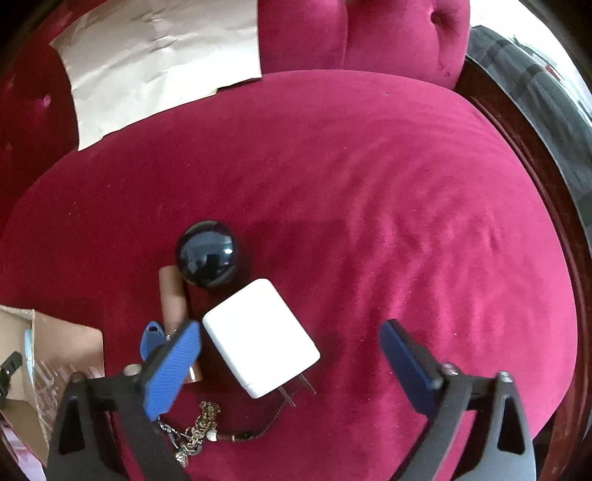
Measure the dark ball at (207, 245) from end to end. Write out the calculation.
Actual size ≈ 3.5 cm
Endpoints: (207, 220), (207, 288)
Apparent size = 288 - 220 = 68 px
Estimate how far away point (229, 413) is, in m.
0.11
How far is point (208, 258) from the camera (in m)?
0.11
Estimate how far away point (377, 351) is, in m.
0.12
